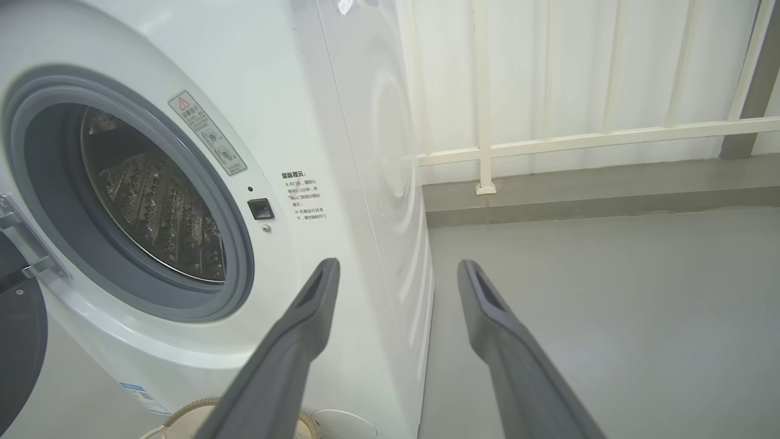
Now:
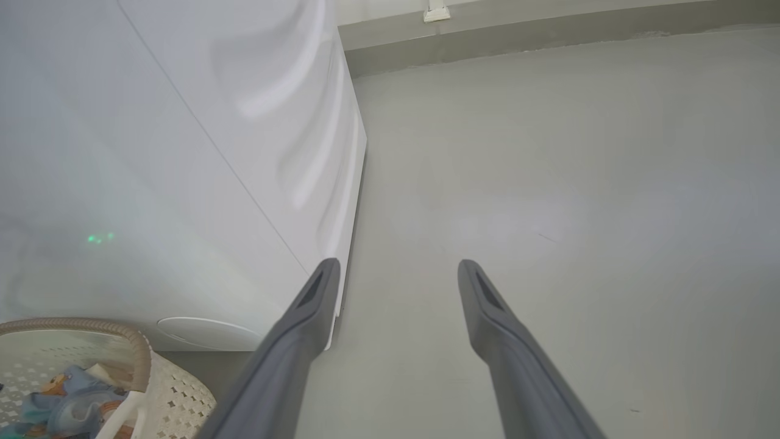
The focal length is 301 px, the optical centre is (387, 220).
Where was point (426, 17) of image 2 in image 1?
[478, 191]
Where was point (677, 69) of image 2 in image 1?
[684, 243]
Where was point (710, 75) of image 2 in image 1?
[713, 249]
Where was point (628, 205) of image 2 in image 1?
[647, 357]
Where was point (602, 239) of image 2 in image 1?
[626, 383]
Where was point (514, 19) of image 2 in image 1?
[546, 197]
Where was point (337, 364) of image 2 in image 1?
out of view
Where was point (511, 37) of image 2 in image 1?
[545, 210]
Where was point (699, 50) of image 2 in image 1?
[703, 228]
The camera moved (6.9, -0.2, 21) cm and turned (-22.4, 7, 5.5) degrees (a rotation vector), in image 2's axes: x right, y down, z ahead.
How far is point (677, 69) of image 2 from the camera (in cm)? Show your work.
In image 1: (684, 243)
Lens distortion: too large to triangulate
Depth by eye: about 61.5 cm
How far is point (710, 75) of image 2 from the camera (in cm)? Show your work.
In image 1: (713, 249)
Lens distortion: too large to triangulate
Depth by eye: about 58.5 cm
